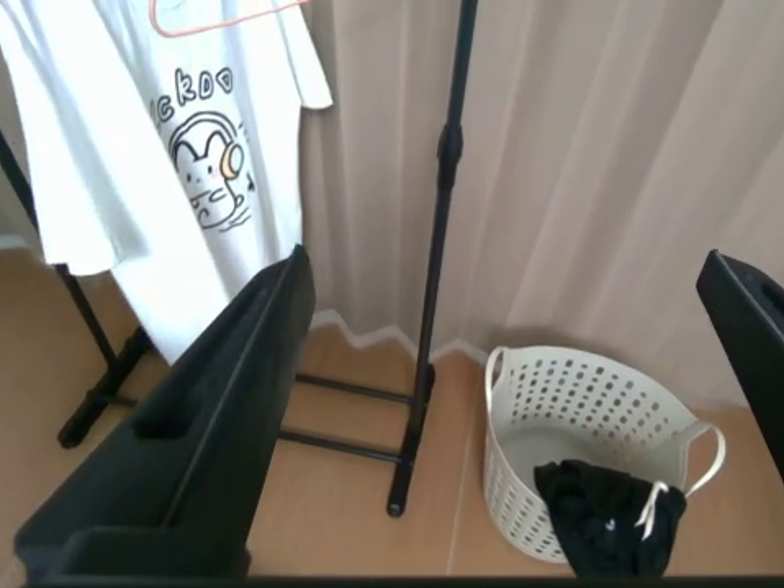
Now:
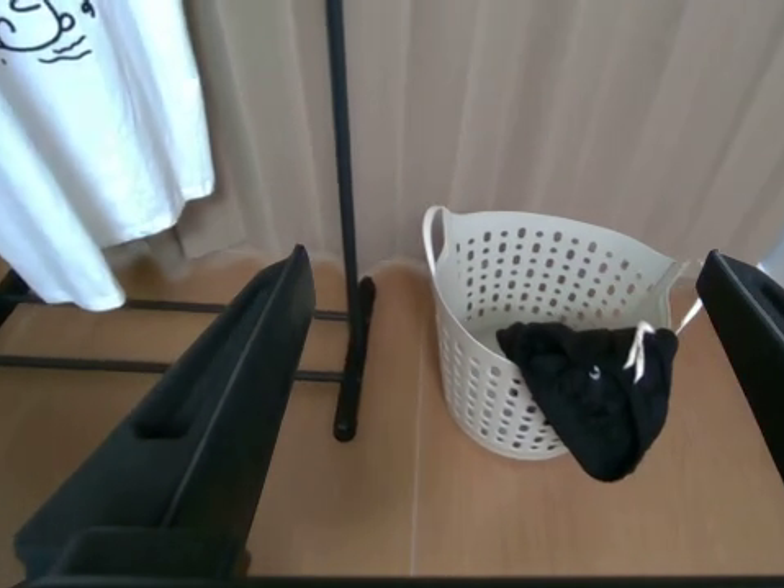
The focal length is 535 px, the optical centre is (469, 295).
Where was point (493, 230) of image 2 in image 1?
[544, 359]
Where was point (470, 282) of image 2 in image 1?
[518, 396]
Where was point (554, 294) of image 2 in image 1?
[590, 412]
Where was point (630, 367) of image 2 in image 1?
[641, 525]
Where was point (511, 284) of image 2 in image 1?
[554, 398]
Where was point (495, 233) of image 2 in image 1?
[545, 361]
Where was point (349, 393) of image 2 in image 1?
[403, 475]
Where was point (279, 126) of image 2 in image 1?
[376, 242]
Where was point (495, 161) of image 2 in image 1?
[554, 288]
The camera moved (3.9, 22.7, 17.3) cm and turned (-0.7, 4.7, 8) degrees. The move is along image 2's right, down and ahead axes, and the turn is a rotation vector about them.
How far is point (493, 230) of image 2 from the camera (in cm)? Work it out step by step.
In image 1: (544, 359)
Lens distortion: small
With the camera's turn undone = (544, 359) rotated by (0.7, -4.7, -8) degrees = (507, 344)
Disparity in y = 344 − 230 = 114 px
Pixels from centre = 344 − 295 = 49 px
Depth = (focal length × move down − pixels from centre × move ahead) / disparity = (535 × 22.7 − 49 × 17.3) / 114 = (12144.5 − 847.7) / 114 = 11296.8 / 114 = 99.1 cm
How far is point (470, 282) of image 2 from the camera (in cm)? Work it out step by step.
In image 1: (518, 396)
Lens distortion: small
With the camera's turn undone = (518, 396) rotated by (0.7, -4.7, -8) degrees = (487, 384)
Disparity in y = 384 − 282 = 102 px
Pixels from centre = 384 − 295 = 89 px
Depth = (focal length × move down − pixels from centre × move ahead) / disparity = (535 × 22.7 − 89 × 17.3) / 102 = (12144.5 − 1539.7) / 102 = 10604.8 / 102 = 104.0 cm
